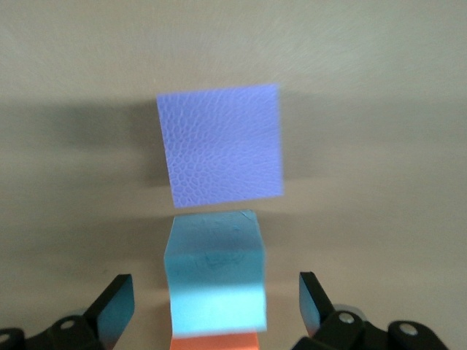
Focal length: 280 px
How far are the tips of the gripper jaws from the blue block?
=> 1.1 centimetres
